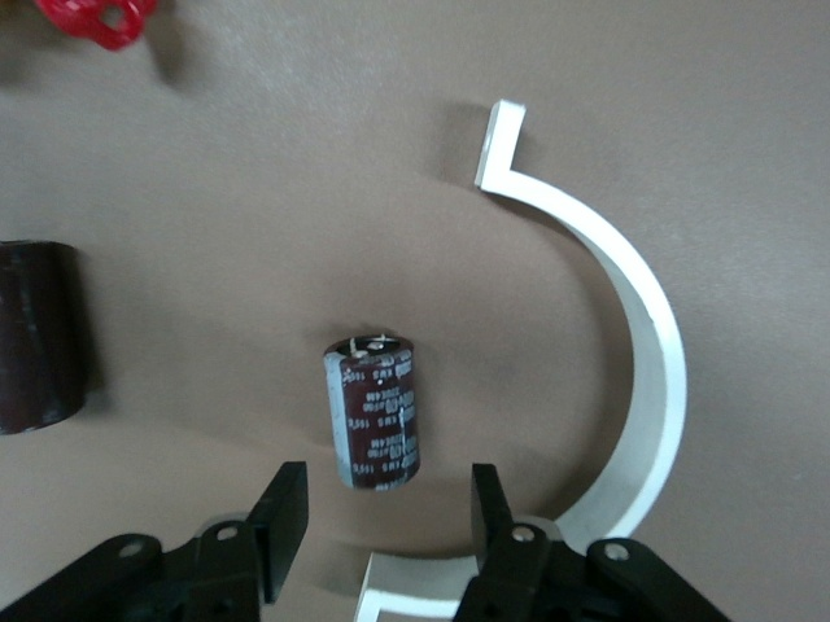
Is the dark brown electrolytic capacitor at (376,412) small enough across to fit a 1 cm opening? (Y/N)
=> N
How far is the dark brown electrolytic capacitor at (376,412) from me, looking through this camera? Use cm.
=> That's 16.3 cm.
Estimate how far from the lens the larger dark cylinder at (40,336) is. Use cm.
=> Around 16.7 cm.
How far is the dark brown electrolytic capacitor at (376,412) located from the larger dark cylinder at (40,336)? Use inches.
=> Straight line: 4.6 in.
